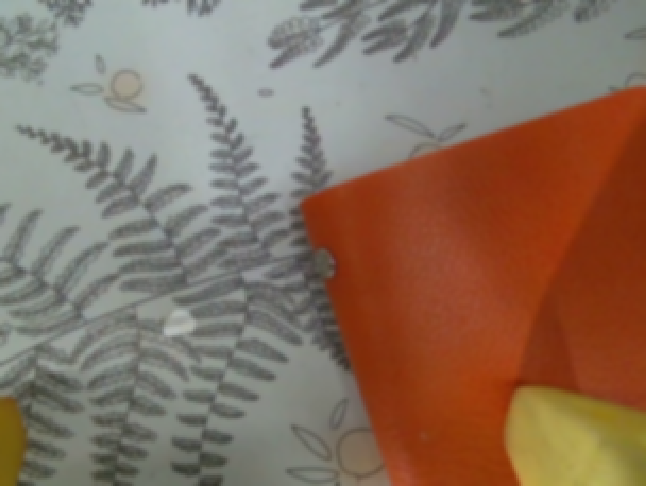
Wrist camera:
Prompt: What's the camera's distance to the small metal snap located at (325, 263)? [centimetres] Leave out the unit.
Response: 10.2

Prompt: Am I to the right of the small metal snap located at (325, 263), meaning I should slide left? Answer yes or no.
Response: no

